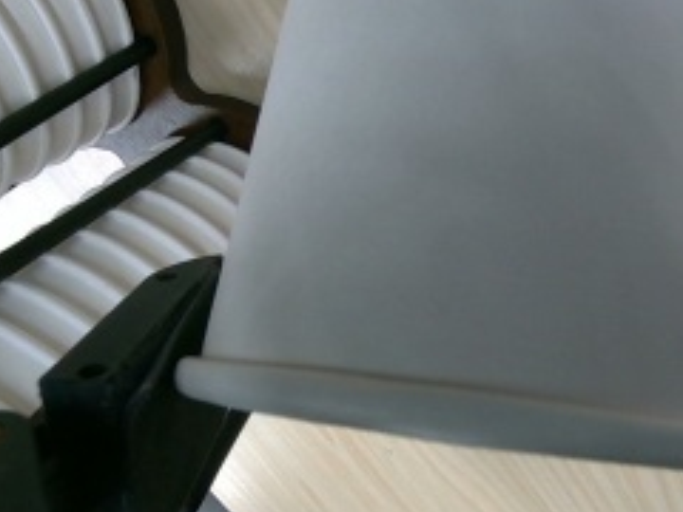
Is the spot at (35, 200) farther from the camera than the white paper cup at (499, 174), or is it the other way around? spot at (35, 200)
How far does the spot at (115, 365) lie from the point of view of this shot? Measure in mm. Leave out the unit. 67
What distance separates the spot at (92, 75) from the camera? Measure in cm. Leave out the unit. 20.4
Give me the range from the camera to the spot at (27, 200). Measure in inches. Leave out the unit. 13.8
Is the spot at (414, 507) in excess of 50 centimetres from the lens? Nope.
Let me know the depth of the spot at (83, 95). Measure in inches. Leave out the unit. 8.0
